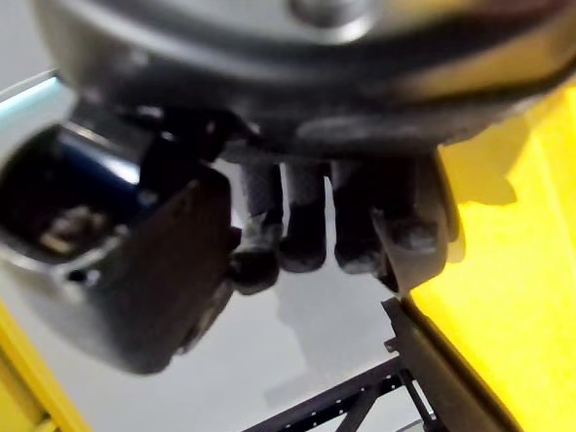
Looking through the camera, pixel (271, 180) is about 12.3 centimeters away.
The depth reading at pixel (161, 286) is 6.2 centimeters.
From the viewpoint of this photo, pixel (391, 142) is 6.6 centimeters away.
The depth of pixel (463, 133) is 6.3 centimeters.
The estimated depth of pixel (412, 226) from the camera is 10.4 centimeters.
